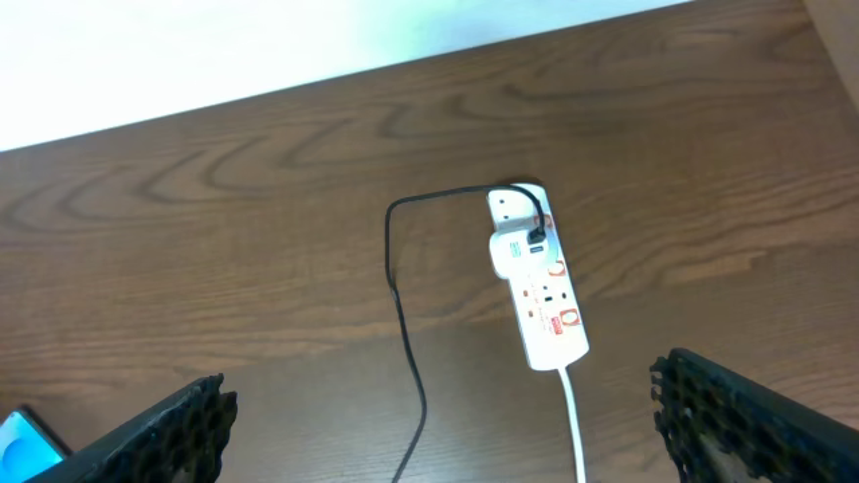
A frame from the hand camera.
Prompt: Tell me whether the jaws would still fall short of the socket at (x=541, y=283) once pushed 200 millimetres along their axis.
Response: yes

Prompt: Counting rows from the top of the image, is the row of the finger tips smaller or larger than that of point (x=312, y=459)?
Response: The row number is smaller for the finger tips.

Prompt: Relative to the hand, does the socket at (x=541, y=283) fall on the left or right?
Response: Should be right.

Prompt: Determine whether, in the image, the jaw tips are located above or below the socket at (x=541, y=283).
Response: In the image, the jaw tips are below the socket at (x=541, y=283).

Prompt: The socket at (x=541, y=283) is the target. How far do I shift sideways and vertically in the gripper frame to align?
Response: Move 123 millimetres to the right and 167 millimetres down.

